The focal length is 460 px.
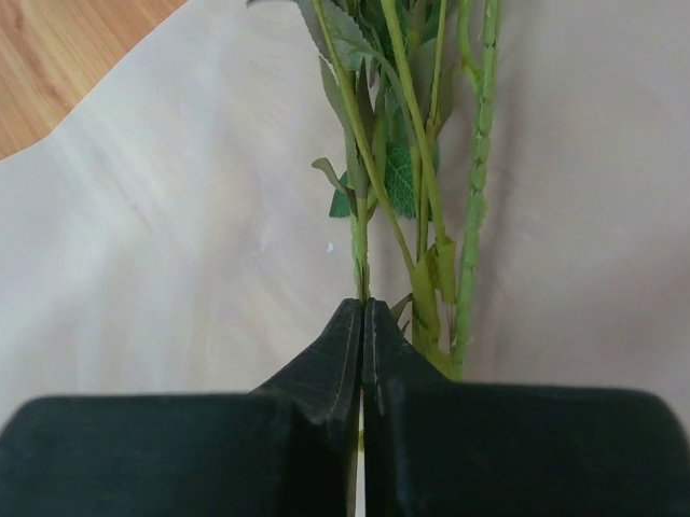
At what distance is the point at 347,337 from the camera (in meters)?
0.107

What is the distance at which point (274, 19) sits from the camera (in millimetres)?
207

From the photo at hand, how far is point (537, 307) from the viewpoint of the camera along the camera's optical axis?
0.159 meters

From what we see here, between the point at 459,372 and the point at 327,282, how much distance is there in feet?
0.206

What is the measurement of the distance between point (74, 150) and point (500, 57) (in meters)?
0.219

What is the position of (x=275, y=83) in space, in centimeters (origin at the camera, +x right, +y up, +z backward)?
(-3.0, 7.7, -20.5)

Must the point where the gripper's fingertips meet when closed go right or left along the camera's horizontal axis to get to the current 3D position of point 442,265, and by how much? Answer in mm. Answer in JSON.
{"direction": "right", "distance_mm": 34}

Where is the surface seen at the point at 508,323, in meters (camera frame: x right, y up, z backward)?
(0.058, -0.023, -0.163)

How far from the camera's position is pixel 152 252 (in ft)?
0.743

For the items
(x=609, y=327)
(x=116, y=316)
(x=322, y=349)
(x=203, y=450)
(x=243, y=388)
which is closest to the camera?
(x=203, y=450)

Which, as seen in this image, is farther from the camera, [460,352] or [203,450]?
[460,352]

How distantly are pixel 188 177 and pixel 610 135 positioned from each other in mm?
178

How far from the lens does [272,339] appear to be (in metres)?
0.199

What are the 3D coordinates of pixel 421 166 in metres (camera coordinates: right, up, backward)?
(0.026, 0.031, -0.154)

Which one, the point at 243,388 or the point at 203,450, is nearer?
the point at 203,450

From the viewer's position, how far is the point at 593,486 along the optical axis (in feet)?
0.096

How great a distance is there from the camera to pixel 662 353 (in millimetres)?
144

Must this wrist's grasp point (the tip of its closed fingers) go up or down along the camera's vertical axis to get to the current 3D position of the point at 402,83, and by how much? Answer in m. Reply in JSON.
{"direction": "up", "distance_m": 0.073}

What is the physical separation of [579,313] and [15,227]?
0.290 meters

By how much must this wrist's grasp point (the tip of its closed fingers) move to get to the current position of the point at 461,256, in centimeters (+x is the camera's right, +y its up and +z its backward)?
(4.3, 1.8, -1.9)

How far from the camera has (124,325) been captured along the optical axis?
9.10 inches

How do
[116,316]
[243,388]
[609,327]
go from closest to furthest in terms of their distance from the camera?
1. [609,327]
2. [243,388]
3. [116,316]

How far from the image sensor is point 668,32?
5.77 inches

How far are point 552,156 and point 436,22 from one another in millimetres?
62

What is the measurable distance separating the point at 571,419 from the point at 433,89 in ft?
0.457

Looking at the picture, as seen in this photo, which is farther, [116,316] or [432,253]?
[116,316]

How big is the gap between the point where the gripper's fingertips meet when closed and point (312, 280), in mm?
46
